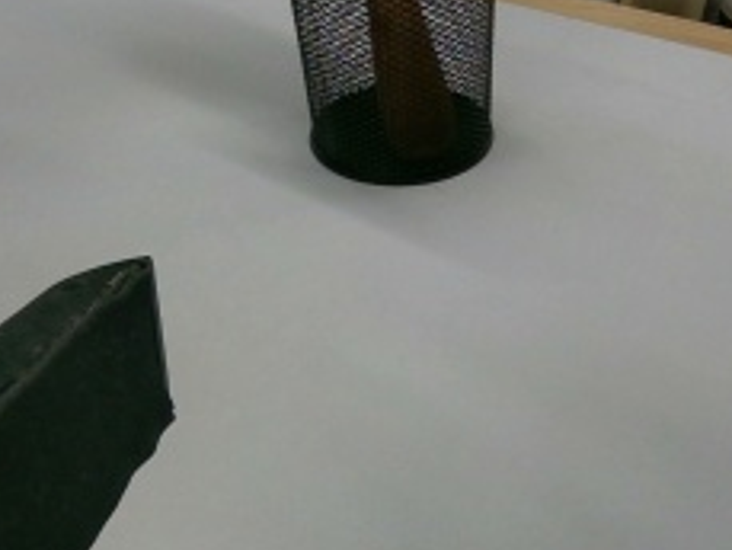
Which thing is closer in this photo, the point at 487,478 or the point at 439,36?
the point at 487,478

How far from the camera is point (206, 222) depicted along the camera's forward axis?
0.28 meters

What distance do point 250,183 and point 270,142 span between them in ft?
0.11

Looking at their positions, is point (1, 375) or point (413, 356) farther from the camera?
point (413, 356)

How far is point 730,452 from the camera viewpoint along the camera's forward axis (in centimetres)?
18.0

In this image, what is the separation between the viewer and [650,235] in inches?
9.91

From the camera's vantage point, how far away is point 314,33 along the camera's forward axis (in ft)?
0.85

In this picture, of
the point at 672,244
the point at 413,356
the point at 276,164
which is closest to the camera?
the point at 413,356

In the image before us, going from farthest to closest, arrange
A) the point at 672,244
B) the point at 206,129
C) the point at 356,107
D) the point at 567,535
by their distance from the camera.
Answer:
1. the point at 206,129
2. the point at 356,107
3. the point at 672,244
4. the point at 567,535

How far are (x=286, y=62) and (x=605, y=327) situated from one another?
25.0cm

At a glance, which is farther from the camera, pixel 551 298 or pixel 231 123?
pixel 231 123

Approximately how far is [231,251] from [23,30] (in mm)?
289

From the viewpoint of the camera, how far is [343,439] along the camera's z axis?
0.638 feet

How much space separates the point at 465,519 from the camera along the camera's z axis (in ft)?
0.57

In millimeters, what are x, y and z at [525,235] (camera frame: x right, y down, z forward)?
(60, -15, 257)

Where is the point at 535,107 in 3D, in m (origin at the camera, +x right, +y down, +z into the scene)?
(0.084, -0.083, 0.334)

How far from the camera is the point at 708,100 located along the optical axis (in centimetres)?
32.7

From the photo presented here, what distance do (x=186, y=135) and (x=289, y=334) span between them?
0.15m

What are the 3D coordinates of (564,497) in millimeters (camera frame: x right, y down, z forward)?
(50, 56, 175)

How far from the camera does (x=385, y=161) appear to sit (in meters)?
0.28

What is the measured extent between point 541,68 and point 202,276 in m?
0.22

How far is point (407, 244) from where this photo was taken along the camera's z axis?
258 millimetres

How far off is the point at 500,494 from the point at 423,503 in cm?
2.0
